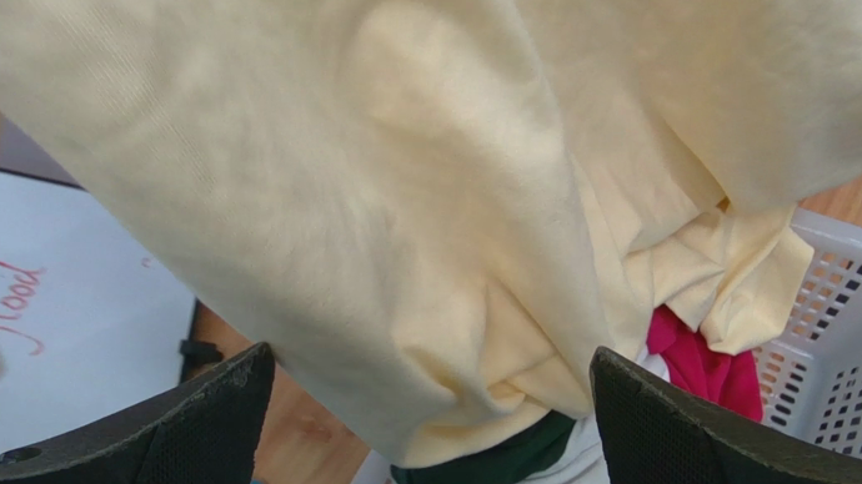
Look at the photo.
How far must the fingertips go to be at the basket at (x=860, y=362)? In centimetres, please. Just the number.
35.9
